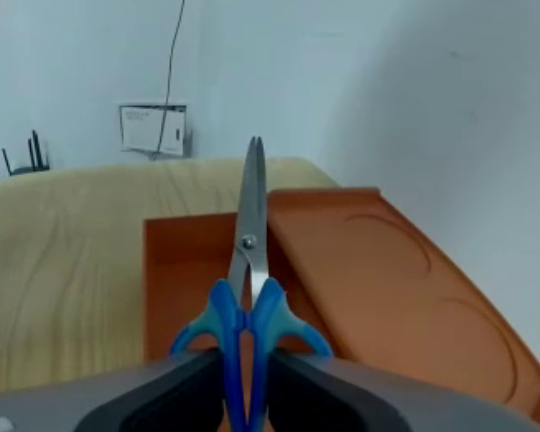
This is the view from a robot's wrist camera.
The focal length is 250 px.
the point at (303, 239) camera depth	0.182 m
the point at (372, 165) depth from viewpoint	0.348 m
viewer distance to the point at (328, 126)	0.417 m
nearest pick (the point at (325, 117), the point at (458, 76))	the point at (458, 76)
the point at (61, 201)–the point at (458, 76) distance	0.519 m
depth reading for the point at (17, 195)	0.268 m
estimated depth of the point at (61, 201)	0.277 m
